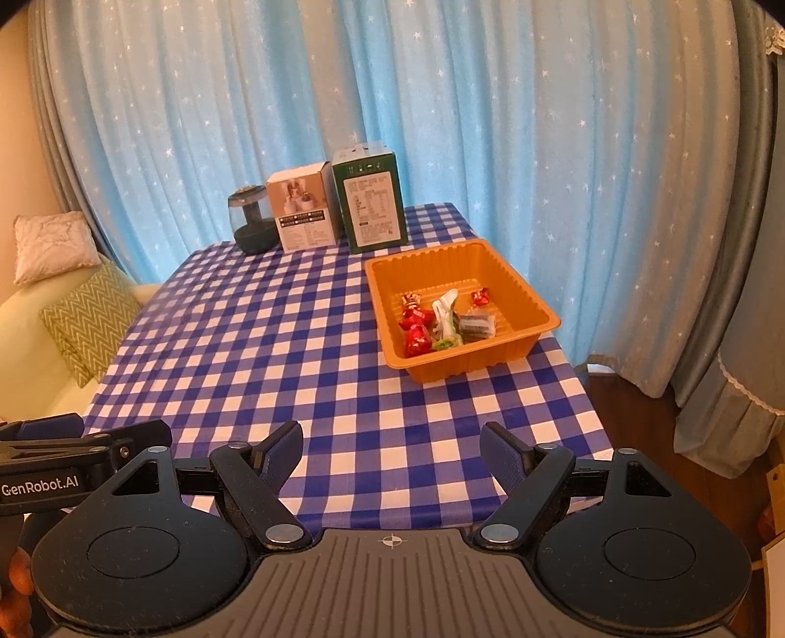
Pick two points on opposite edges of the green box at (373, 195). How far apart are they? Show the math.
Actual size ~ 12.3 cm
Endpoints: (339, 202), (400, 191)
Apparent size = sqrt((400 - 339)**2 + (202 - 191)**2) = 62 px
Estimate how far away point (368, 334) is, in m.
0.548
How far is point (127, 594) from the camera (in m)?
0.034
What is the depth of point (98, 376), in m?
1.093
